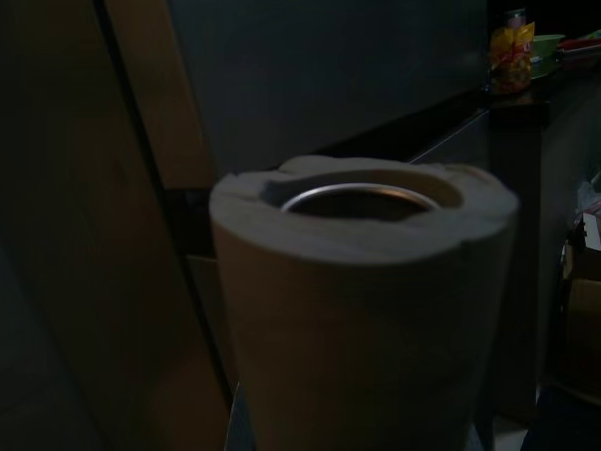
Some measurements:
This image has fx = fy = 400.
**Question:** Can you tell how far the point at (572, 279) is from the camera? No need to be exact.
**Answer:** The distance between the lens and the point at (572, 279) is 95 cm.

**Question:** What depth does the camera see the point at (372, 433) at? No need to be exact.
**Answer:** The z-distance from the camera to the point at (372, 433) is 6 cm.

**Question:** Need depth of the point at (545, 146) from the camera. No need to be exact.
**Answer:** Relative to the camera, the point at (545, 146) sits at a depth of 73 cm.

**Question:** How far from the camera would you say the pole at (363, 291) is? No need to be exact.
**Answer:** Measured from the camera, the pole at (363, 291) is 5 cm away.

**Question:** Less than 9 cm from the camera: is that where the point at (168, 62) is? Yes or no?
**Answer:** no

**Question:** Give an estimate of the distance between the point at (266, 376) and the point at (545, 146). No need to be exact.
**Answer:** The distance of the point at (266, 376) from the point at (545, 146) is about 83 cm.

